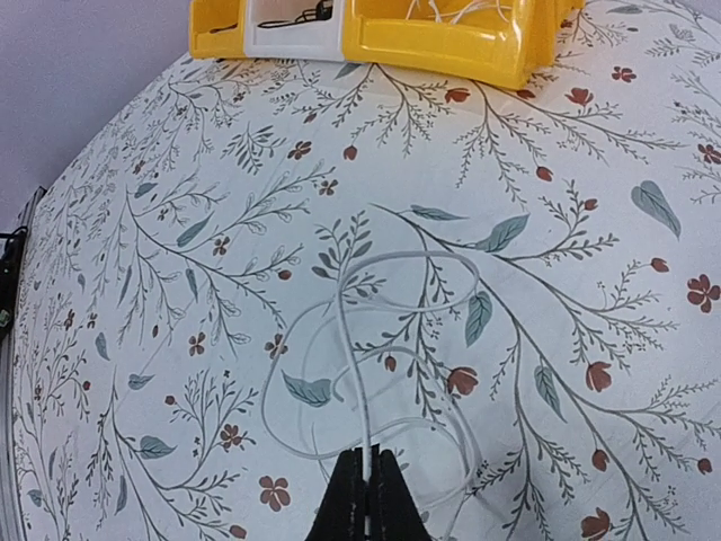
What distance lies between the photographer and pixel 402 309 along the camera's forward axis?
16.4cm

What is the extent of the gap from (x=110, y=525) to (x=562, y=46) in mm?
420

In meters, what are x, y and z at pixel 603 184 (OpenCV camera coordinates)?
(0.113, -0.039, 0.153)

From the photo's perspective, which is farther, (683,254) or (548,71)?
(548,71)

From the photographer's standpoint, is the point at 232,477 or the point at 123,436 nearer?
the point at 232,477

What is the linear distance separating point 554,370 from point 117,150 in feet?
1.592

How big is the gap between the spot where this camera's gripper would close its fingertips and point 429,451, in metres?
0.049

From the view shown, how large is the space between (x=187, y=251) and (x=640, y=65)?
1.046 feet

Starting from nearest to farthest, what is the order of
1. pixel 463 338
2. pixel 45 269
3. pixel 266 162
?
pixel 463 338 < pixel 266 162 < pixel 45 269

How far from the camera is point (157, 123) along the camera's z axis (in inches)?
14.49

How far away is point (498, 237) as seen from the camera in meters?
0.162

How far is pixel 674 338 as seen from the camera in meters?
0.113

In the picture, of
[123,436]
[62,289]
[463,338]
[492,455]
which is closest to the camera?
[492,455]

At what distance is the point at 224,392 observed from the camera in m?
0.177

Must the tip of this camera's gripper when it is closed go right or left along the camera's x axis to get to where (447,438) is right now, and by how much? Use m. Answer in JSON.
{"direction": "right", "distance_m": 0.031}

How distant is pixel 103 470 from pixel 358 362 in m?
0.187

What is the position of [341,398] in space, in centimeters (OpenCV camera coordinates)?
(-0.9, 5.5, 15.5)

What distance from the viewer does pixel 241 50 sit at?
0.291 meters

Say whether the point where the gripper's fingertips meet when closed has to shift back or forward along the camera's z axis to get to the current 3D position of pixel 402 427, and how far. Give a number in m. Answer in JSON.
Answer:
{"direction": "forward", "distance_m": 0.047}

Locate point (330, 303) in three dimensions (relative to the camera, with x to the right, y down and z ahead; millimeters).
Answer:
(-15, 17, 178)

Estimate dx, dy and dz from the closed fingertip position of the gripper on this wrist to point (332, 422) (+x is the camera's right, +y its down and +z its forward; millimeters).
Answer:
(-14, 12, 58)

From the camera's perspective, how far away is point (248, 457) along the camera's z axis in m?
0.156

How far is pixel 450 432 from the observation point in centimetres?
13.3

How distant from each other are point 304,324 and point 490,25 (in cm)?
24.0

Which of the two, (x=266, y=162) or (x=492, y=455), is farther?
(x=266, y=162)

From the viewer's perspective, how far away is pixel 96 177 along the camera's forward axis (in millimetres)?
379
